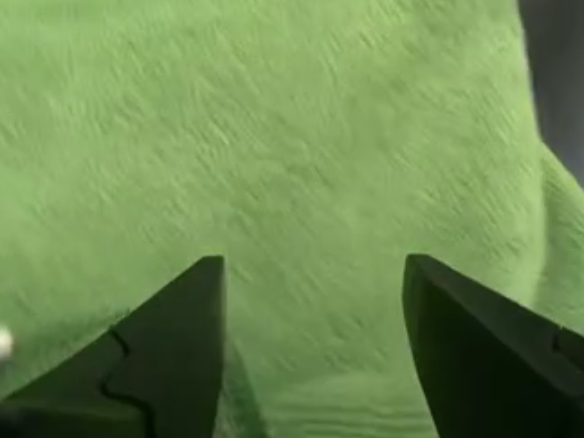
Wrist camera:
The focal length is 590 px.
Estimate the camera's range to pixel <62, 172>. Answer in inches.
4.7 in

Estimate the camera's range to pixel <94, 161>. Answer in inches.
4.8 in

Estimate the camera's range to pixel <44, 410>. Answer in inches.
1.5 in

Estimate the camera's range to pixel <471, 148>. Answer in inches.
5.4 in

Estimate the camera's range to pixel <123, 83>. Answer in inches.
5.0 in

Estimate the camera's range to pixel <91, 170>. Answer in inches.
4.7 in

